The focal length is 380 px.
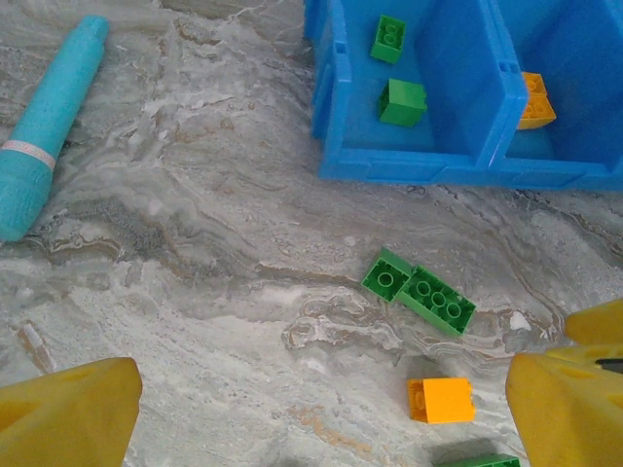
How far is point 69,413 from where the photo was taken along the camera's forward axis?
6.9 cm

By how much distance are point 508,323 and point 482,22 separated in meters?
0.278

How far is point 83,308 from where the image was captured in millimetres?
294

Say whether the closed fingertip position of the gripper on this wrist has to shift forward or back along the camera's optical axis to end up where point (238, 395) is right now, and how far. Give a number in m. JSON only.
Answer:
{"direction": "forward", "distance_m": 0.200}

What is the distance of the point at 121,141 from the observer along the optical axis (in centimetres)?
35.0

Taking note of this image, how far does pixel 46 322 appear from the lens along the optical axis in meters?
0.286

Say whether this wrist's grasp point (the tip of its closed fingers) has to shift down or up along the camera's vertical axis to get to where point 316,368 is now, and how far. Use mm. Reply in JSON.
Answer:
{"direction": "down", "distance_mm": 75}

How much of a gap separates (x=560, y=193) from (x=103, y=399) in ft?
1.583

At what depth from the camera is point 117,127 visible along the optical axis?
35.4 cm

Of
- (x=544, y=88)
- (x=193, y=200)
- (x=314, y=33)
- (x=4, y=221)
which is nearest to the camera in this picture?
(x=4, y=221)

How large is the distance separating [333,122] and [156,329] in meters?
0.215

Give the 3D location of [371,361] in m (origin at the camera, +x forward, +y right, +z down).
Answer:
(0.322, 0.047, 0.108)

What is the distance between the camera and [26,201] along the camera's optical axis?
0.284 meters

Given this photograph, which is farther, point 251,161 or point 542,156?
point 542,156

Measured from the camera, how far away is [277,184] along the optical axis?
0.365 m

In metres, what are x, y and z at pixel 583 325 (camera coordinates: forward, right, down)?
(0.238, 0.168, 0.058)

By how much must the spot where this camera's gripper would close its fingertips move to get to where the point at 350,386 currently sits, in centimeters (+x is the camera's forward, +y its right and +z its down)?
(21.9, 2.7, 9.0)

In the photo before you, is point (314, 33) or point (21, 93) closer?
point (21, 93)

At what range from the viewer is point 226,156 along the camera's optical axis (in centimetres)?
36.6

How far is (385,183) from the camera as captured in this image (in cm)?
36.4

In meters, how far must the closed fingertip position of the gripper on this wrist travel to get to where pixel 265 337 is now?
0.230

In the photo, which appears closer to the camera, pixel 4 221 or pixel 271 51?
pixel 4 221

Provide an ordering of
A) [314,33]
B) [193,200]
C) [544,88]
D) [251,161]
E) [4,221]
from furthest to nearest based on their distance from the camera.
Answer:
[544,88] → [314,33] → [251,161] → [193,200] → [4,221]

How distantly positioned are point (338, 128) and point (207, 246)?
0.488 ft

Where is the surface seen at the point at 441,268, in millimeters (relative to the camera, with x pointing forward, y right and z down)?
(367, 120, 33)

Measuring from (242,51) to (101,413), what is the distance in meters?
0.414

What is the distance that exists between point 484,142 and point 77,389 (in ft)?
1.142
